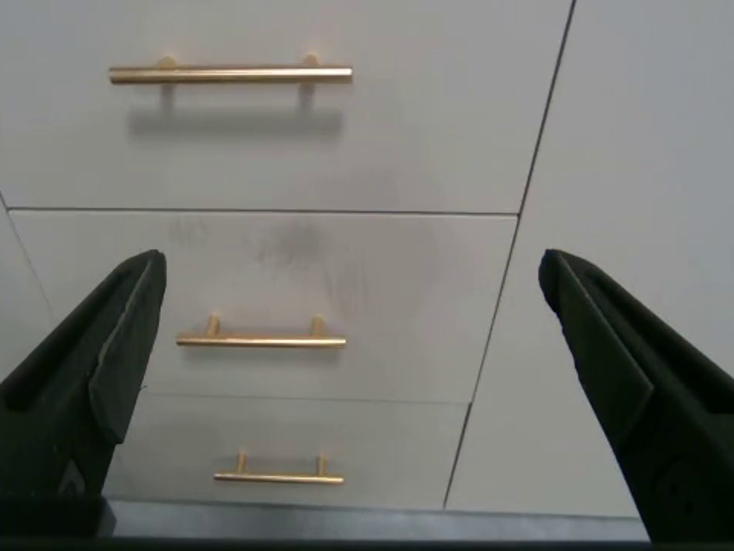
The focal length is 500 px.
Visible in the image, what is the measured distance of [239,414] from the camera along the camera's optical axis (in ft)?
1.811

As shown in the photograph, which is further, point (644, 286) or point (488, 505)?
point (488, 505)

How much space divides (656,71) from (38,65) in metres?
0.401

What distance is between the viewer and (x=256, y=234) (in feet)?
1.308

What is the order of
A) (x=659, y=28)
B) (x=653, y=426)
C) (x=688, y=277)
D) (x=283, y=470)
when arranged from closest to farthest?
(x=653, y=426) < (x=659, y=28) < (x=688, y=277) < (x=283, y=470)

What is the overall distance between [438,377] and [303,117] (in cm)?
30.9

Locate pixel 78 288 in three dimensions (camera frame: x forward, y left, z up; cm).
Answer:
(41.8, 25.6, -1.2)

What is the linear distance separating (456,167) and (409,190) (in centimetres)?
3.8

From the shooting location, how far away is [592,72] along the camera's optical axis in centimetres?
33.8

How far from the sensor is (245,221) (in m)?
0.389

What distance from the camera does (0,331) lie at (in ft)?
1.469

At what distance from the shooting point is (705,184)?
40.1 cm

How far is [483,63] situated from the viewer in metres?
0.328

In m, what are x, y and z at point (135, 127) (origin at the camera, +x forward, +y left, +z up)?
(0.333, 0.162, 0.103)

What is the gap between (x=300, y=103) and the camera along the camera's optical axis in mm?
334

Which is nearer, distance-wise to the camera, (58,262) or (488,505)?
(58,262)

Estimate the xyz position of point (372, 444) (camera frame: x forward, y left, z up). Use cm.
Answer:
(60.8, -0.5, -20.5)

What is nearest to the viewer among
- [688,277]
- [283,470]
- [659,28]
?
[659,28]

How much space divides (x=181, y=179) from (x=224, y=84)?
8.1cm

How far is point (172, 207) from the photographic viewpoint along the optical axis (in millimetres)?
376

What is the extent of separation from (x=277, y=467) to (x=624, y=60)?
0.563m

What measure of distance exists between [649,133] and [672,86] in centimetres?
3.3

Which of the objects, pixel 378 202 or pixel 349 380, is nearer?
pixel 378 202
